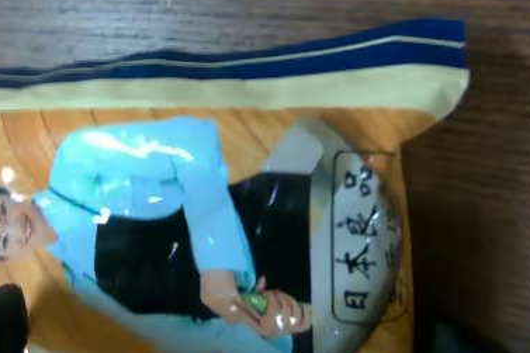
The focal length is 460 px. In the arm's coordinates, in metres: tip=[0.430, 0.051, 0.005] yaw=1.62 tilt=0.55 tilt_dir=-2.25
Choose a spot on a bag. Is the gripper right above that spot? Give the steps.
Bag: at (184, 172)
Where the gripper would land: (205, 308)
Offset right in the image ≈ 0.004 m
Offset up in the image ≈ 0.031 m
Image right, in the arm's axes = (cos(yaw), sin(yaw)) = (cos(1.62), sin(1.62)) = (-0.049, 0.999)
Image up, in the arm's axes = (-sin(yaw), cos(yaw)) = (-0.999, -0.049)
Move = offset right * image right + offset up * image up = 0.004 * (-0.049, 0.999) + 0.031 * (-0.999, -0.049) = (-0.031, 0.002) m
Target = tip + move = (0.430, 0.051) + (-0.031, 0.002) = (0.399, 0.053) m
Length of the move = sqrt((-0.031)^2 + 0.002^2) = 0.031 m
Lined up (within 0.02 m)? 0.031 >= 0.02, so no
